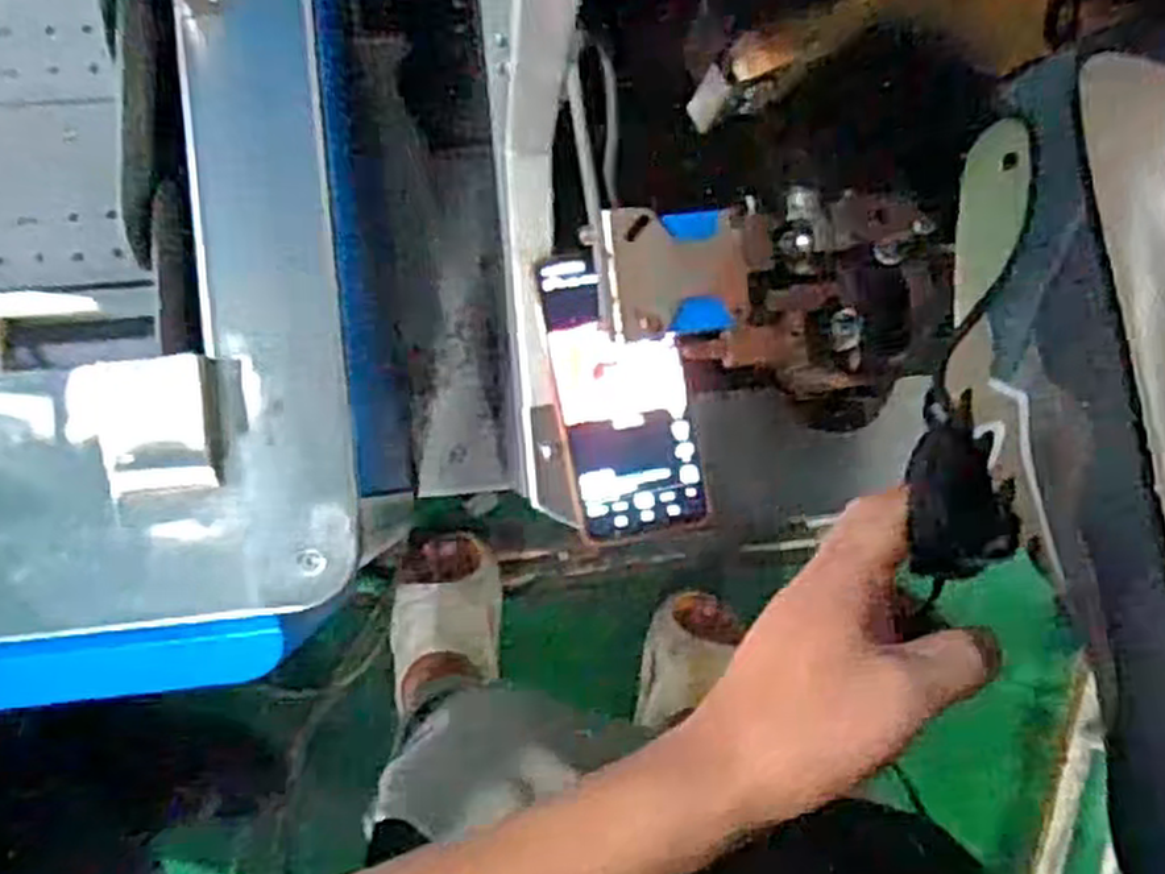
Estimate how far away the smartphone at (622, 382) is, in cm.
60.0
